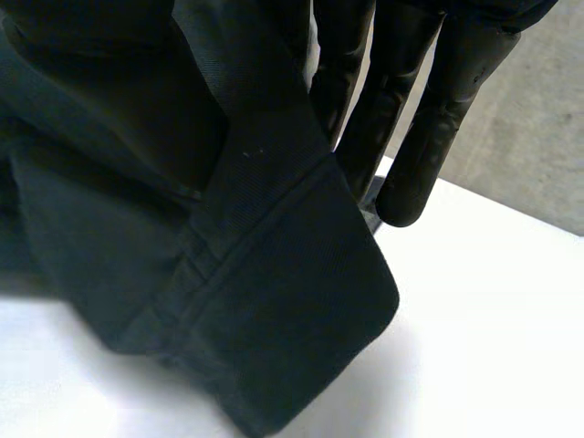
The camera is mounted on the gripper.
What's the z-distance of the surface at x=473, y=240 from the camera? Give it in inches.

16.1 inches or so.

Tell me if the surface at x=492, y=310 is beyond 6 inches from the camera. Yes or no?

Yes

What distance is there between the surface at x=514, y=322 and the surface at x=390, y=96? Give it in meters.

I get 0.237 meters.

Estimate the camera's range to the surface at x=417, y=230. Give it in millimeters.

398 millimeters, roughly.

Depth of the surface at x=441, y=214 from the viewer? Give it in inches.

18.2 inches.

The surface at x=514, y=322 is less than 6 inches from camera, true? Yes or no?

No

